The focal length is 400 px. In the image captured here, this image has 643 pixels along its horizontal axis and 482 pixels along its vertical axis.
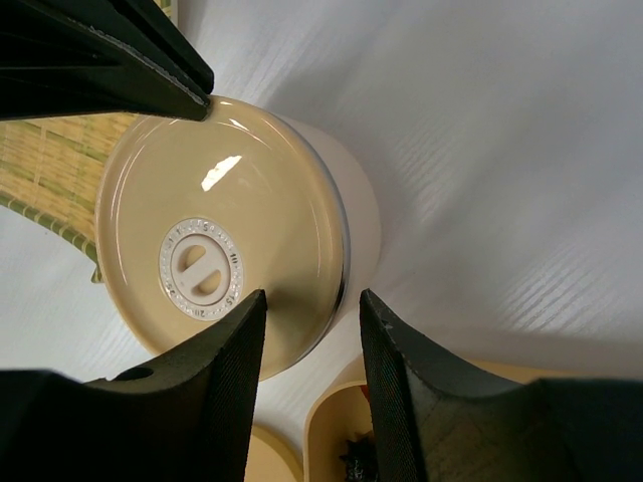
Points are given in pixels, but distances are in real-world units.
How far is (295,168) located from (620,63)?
0.439 feet

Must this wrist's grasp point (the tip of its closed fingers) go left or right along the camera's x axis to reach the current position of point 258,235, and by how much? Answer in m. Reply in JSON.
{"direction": "left", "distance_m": 0.019}

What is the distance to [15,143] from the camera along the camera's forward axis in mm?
285

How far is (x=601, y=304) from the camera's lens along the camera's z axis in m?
0.17

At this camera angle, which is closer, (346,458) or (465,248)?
(465,248)

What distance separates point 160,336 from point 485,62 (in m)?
0.19

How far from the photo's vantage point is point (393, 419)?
8.3 cm

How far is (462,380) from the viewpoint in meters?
0.07

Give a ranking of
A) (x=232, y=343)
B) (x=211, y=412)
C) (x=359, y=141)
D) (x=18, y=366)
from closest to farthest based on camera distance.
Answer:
(x=211, y=412) → (x=232, y=343) → (x=359, y=141) → (x=18, y=366)

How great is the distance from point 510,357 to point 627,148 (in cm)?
10.2

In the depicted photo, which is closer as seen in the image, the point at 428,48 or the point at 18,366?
the point at 428,48

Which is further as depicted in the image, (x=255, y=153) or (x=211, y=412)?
(x=255, y=153)

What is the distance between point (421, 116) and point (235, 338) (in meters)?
0.14

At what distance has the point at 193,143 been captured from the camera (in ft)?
0.48

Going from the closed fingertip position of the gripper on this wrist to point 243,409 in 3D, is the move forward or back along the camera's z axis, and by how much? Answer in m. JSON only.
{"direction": "back", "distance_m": 0.052}

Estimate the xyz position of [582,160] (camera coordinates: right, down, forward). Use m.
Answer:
(0.108, -0.035, 0.161)

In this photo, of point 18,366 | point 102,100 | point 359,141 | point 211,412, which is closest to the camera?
point 211,412

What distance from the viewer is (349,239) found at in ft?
0.46

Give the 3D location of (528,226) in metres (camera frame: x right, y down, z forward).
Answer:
(0.091, -0.008, 0.172)

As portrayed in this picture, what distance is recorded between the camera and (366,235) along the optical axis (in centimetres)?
17.5

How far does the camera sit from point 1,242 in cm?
32.0

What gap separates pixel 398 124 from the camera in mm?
187

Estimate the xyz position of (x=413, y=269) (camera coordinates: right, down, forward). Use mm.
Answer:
(45, 12, 195)

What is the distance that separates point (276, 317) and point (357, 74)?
123 millimetres

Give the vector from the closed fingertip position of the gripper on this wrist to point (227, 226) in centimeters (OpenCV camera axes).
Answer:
(-3.2, -2.7, 0.0)

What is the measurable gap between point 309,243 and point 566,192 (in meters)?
0.11

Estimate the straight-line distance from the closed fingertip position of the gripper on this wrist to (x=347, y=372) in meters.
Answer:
0.06
